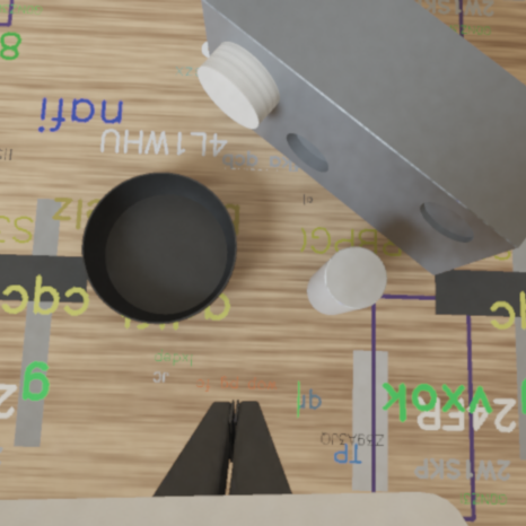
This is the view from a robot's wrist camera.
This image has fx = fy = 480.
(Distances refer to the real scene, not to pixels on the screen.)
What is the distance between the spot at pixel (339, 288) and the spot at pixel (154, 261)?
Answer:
Roughly 11.8 cm.
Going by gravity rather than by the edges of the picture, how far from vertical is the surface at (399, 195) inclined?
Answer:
Roughly 0°.
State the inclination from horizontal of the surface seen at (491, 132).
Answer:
Roughly 0°.
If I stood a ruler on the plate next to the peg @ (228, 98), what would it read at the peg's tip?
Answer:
Roughly 1.7 cm.
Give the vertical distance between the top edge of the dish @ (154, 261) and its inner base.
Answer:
Roughly 2.2 cm.
